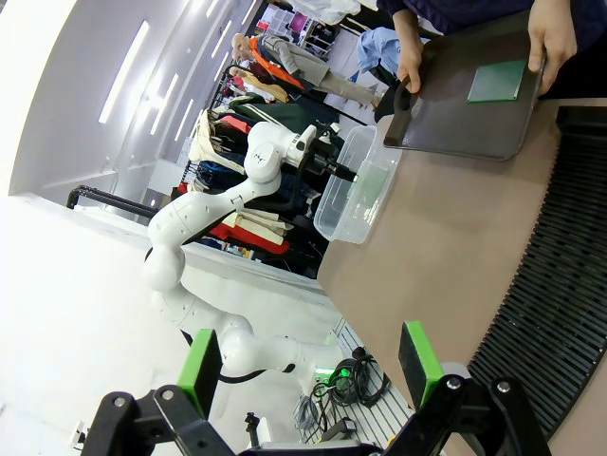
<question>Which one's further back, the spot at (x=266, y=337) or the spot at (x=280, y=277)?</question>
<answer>The spot at (x=280, y=277).</answer>
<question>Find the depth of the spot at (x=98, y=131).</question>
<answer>I'd estimate 2816 mm.</answer>
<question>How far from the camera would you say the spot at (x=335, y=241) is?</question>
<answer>Looks like 1127 mm.</answer>
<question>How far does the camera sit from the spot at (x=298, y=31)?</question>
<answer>6467 mm, roughly.</answer>
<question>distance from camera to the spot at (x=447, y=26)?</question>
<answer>About 584 mm.</answer>
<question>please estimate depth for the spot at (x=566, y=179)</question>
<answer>Around 378 mm.</answer>
